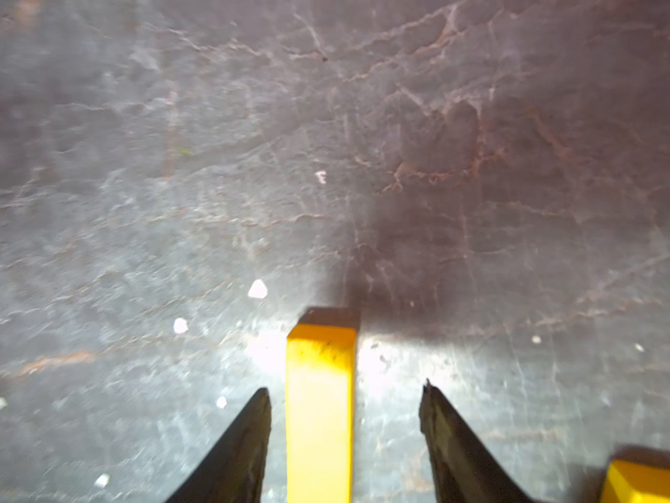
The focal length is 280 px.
From the lens, the block seen at (320, 414) is about 126 millimeters away.
For point (34, 229) versus point (332, 204), closer to the camera is point (332, 204).
From the lens, point (515, 344) is about 121 millimeters away.
Relative to the camera, point (150, 134) sits at a depth of 140 millimeters.
Taking depth into account, point (515, 344) and point (34, 229) are 254 millimeters apart.
Taking depth into account, the block seen at (320, 414) and point (235, 332) are 58 millimeters apart.
The real-world distance between point (332, 204) and point (233, 295) is approximately 67 millimeters.
